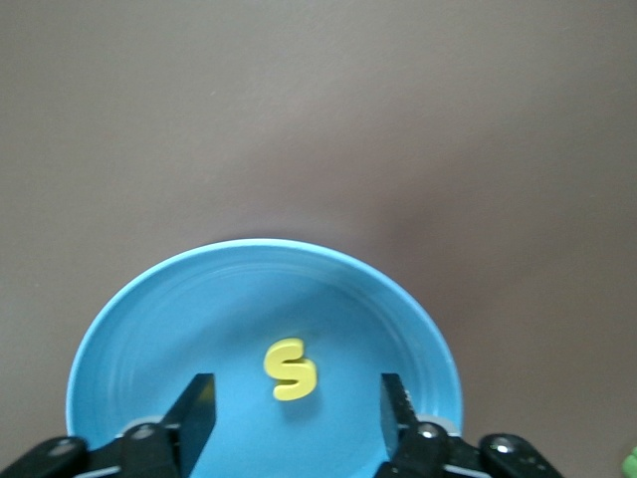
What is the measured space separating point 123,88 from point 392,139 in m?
0.13

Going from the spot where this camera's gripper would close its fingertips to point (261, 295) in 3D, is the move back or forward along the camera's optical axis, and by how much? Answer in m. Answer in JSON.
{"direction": "forward", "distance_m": 0.029}

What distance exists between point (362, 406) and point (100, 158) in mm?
186

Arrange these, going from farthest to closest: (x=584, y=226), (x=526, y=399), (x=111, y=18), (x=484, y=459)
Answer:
(x=526, y=399), (x=584, y=226), (x=111, y=18), (x=484, y=459)

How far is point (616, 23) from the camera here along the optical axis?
0.18 metres

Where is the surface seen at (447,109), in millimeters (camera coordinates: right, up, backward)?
(61, 65, -185)

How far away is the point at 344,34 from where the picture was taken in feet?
0.58

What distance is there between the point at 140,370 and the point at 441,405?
157 mm

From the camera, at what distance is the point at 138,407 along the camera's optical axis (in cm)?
20.5

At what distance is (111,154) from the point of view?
186 millimetres

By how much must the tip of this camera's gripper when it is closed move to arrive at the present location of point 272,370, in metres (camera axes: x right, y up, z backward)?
(-0.015, -0.003, -0.033)

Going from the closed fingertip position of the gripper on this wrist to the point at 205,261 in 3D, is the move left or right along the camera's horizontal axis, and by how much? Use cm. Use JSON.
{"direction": "left", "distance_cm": 4.3}

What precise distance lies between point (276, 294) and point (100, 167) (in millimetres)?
106

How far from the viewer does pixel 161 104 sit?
0.18 meters

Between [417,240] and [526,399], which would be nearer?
[417,240]

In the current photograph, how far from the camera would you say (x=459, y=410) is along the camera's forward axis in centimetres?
19.0

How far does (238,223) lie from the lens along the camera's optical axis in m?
0.19

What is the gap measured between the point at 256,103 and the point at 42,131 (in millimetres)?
103

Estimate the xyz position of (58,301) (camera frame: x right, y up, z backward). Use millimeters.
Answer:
(-139, -31, -201)

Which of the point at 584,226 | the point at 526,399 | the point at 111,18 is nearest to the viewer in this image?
the point at 111,18

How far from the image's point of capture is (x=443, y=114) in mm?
185

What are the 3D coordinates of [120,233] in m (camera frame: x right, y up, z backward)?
(-0.101, 0.005, -0.194)

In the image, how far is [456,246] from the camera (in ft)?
0.65

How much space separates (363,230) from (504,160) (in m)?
0.08

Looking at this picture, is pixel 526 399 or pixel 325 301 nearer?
pixel 325 301

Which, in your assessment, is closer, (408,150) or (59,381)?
(408,150)

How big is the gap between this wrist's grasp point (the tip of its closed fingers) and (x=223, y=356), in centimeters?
5.7
